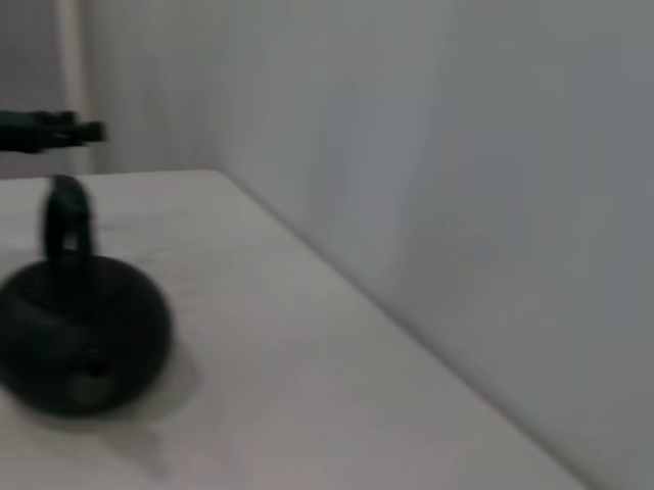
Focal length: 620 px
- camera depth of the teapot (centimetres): 38.5
